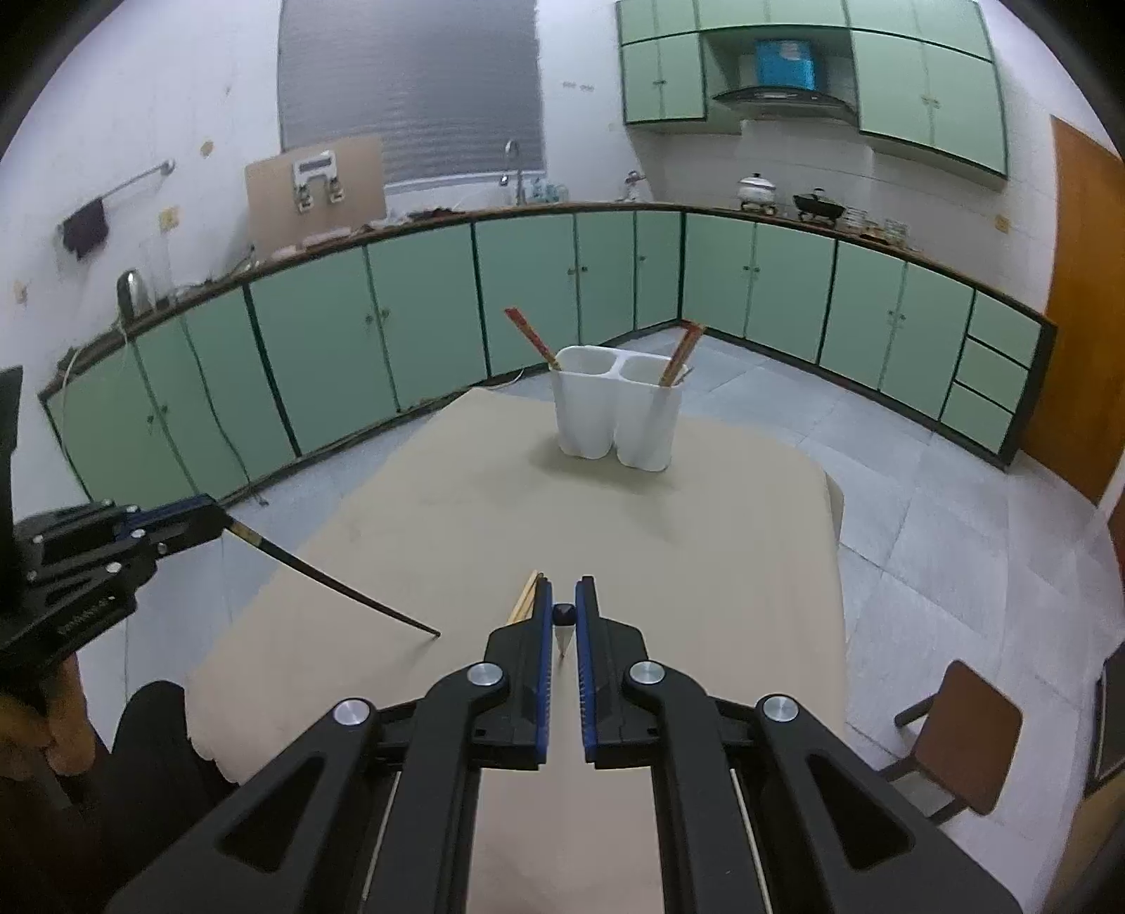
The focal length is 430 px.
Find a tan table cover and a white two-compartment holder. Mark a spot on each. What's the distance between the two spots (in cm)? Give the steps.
Tan table cover: at (712, 553), depth ≈ 41.5 cm
White two-compartment holder: at (611, 398), depth ≈ 47.4 cm
Difference in the image plane ≈ 19.2 cm
Depth difference = 47.4 - 41.5 = 5.9 cm
Distance = sqrt(difference in the image plane^2 + depth difference^2) = sqrt(19.2^2 + 5.9^2) = 20.1 cm
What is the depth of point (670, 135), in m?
2.30
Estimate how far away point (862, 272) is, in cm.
150.8
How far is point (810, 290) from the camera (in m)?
1.79
